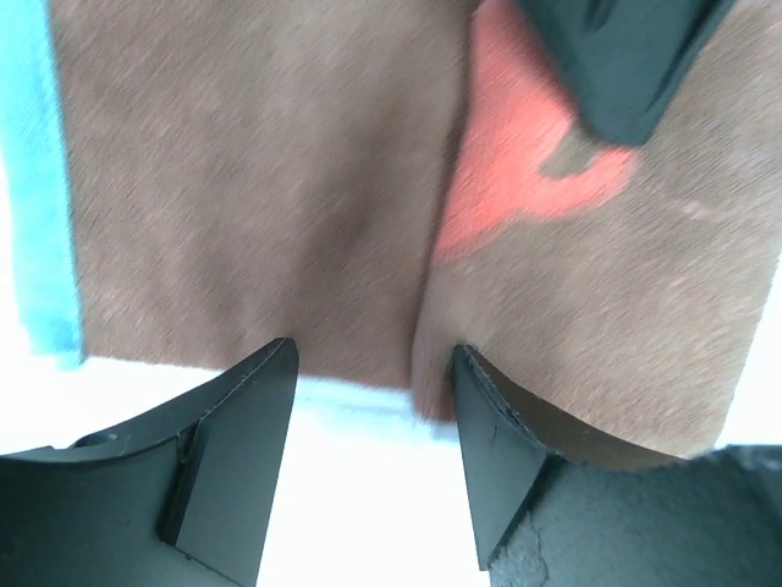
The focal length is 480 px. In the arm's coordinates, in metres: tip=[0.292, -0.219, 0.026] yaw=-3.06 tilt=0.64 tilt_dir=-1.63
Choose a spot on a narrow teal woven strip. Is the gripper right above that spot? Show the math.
Narrow teal woven strip: pixel (33, 152)
Going straight down, the gripper lands at: (370, 340)
Error right in the image ~ -0.097 m
Error up in the image ~ 0.060 m
Image right, in the arm's axes = (cos(yaw), sin(yaw)) = (cos(-3.06), sin(-3.06)) = (-0.997, -0.082)
Image up, in the arm's axes = (-sin(yaw), cos(yaw)) = (0.082, -0.997)
Move = error right * image right + error up * image up = -0.097 * (-0.997, -0.082) + 0.060 * (0.082, -0.997) = (0.102, -0.052) m
Target = tip + move = (0.292, -0.219) + (0.102, -0.052) = (0.394, -0.271) m
Length of the move = sqrt(0.102**2 + (-0.052)**2) = 0.114 m
Lined up (within 0.02 m)? 0.114 >= 0.02, so no
